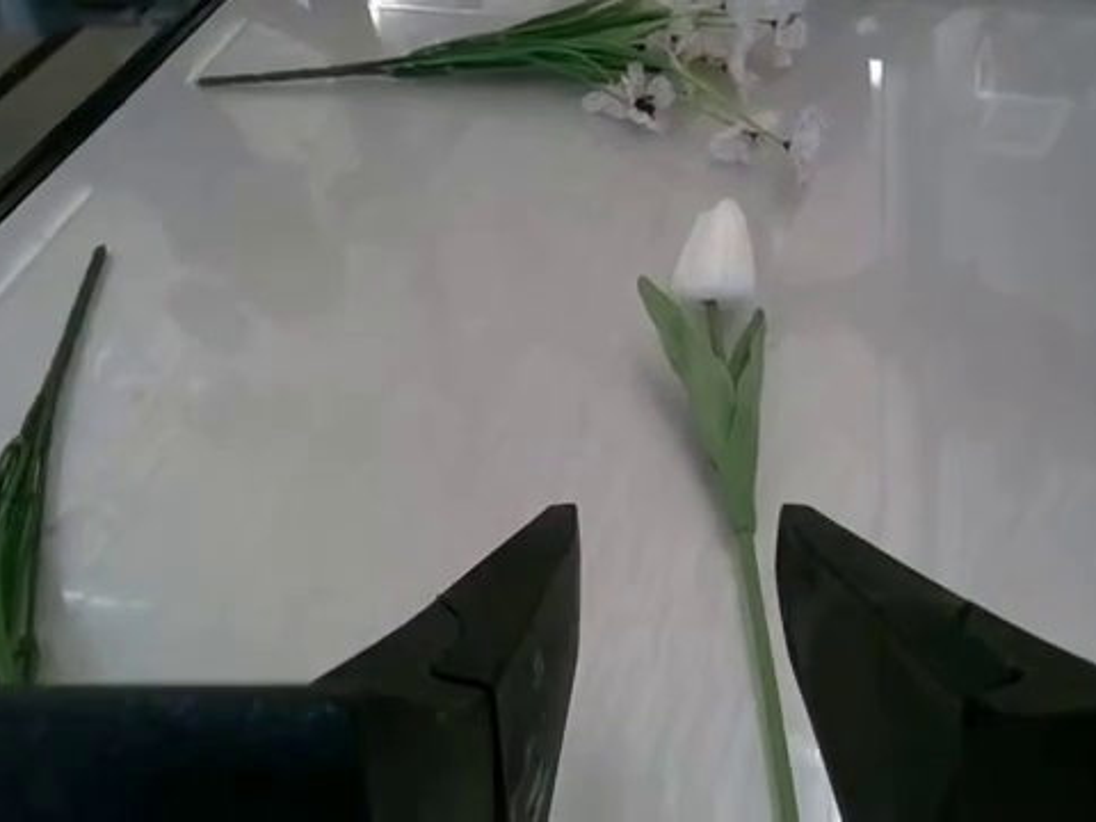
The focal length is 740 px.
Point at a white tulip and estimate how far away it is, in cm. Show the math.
Position in the image: (715, 256)
Endpoints: (681, 251), (752, 251)
Size in pixels = 752 - 681 = 71 px
Physical size: about 2.7 cm
Depth = focal length * physical size / size in pixels = 740 * 2.7 / 71 = 28.1 cm
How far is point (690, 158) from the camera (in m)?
0.354
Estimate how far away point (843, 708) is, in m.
0.080
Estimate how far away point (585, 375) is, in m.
0.285
